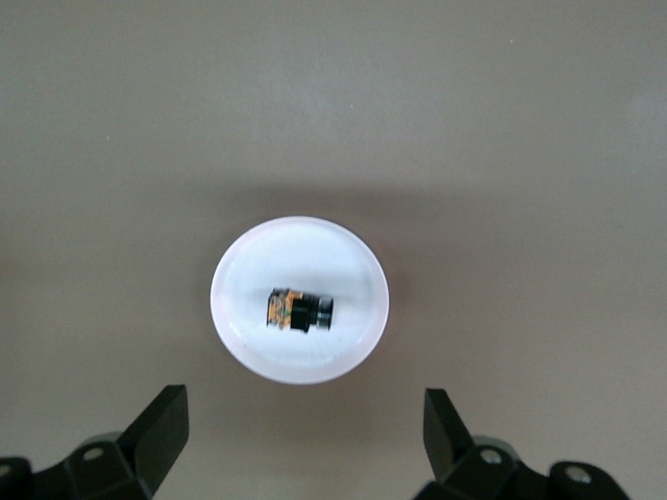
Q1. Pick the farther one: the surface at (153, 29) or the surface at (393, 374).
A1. surface at (393, 374)

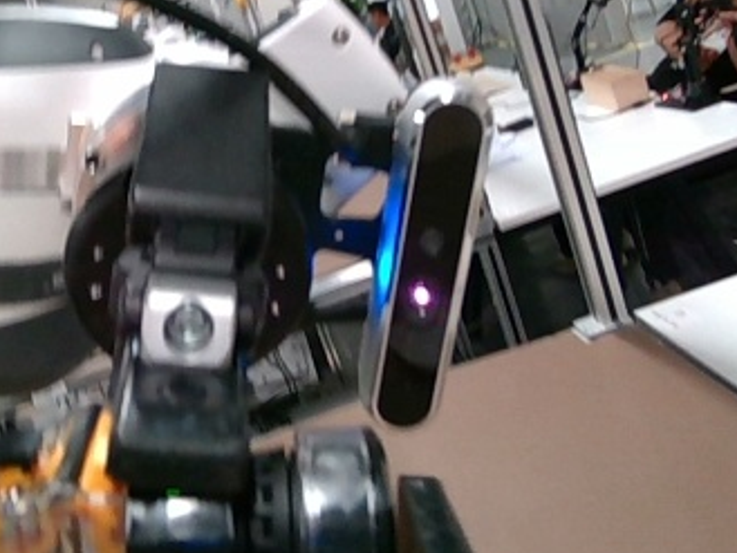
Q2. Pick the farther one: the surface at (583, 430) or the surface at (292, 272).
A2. surface at (583, 430)

